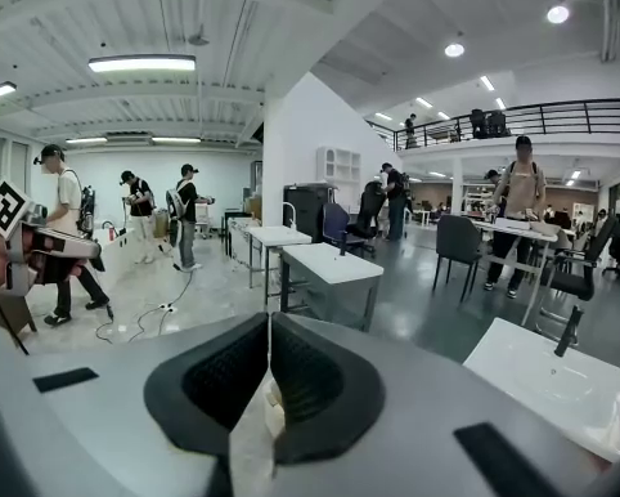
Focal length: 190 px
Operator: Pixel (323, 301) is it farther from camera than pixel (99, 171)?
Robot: No
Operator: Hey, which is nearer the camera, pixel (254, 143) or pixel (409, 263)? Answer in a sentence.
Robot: Of pixel (254, 143) and pixel (409, 263), the shallower in depth is pixel (409, 263).
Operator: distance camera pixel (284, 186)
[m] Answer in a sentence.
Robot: The scene depth at pixel (284, 186) is 2.65 meters.
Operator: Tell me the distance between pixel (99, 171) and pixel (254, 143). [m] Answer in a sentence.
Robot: The 3D distance between pixel (99, 171) and pixel (254, 143) comes to 4.61 meters.
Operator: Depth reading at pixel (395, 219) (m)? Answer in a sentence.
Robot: The camera is separated from pixel (395, 219) by 4.10 meters.
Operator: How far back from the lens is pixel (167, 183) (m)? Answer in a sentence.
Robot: The camera is separated from pixel (167, 183) by 4.23 meters.
